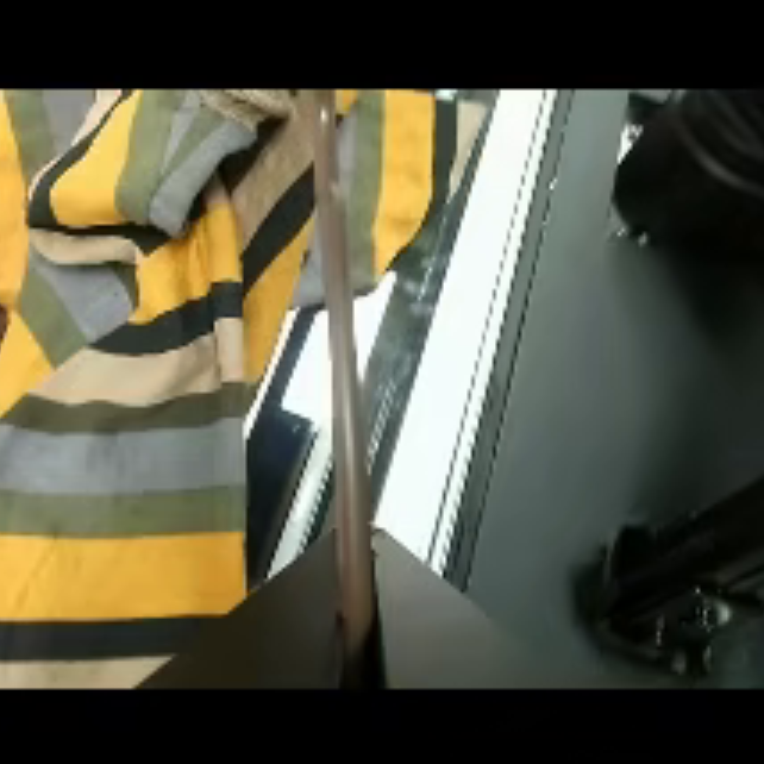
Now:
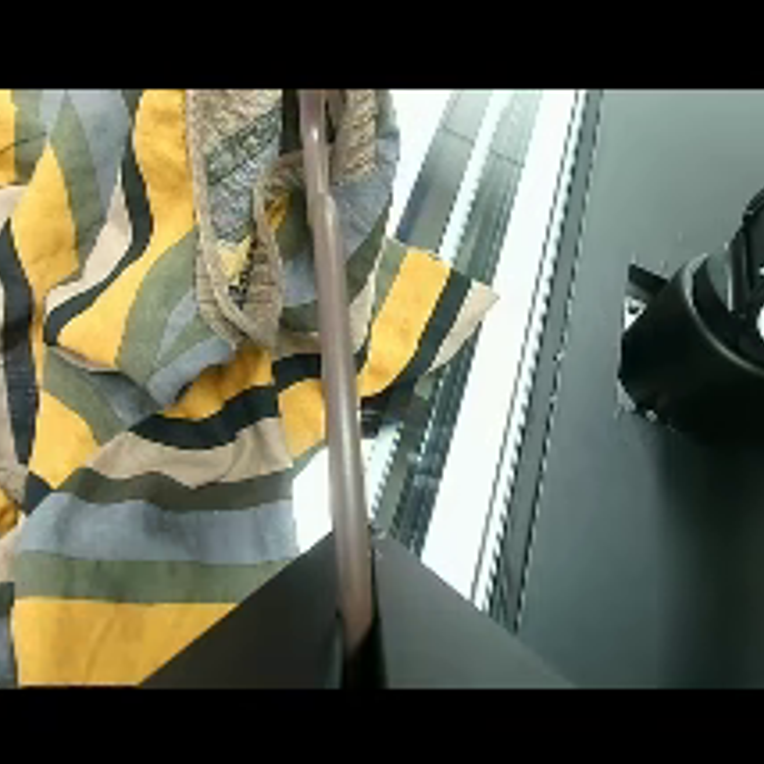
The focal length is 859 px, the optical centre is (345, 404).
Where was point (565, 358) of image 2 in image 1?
[558, 186]
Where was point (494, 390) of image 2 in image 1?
[487, 220]
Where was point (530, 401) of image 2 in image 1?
[522, 229]
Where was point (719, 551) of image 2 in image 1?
[704, 363]
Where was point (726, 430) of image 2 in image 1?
[718, 250]
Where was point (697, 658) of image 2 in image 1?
[676, 458]
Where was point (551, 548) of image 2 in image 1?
[539, 362]
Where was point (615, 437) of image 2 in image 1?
[606, 260]
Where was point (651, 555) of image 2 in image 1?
[636, 368]
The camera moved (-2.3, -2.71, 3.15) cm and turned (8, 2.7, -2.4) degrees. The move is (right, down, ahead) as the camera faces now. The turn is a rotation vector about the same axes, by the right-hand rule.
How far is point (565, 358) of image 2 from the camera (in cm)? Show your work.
Same point in image 1: (558, 186)
Lens distortion: small
Without the rotation = (558, 186) rotated by (-8, -2.7, 2.4) degrees = (517, 320)
Disparity in x = 517 − 565 = -48 px
Pixels from centre = 517 − 345 = 172 px
Depth = (focal length × move right − pixels from centre × move ahead) ÷ disparity = (859 × (-2.3) − 172 × 3.15) ÷ (-48) = (-1975.7 − 541.8) ÷ (-48) = -2517.5 ÷ (-48) = 52.4 cm
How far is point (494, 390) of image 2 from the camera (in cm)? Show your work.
Same point in image 1: (487, 220)
Lens distortion: small
Without the rotation = (487, 220) rotated by (-8, -2.7, 2.4) degrees = (448, 348)
Disparity in x = 448 − 494 = -46 px
Pixels from centre = 448 − 345 = 103 px
Depth = (focal length × move right − pixels from centre × move ahead) ÷ disparity = (859 × (-2.3) − 103 × 3.15) ÷ (-46) = (-1975.7 − 324.45) ÷ (-46) = -2300.15 ÷ (-46) = 50.0 cm
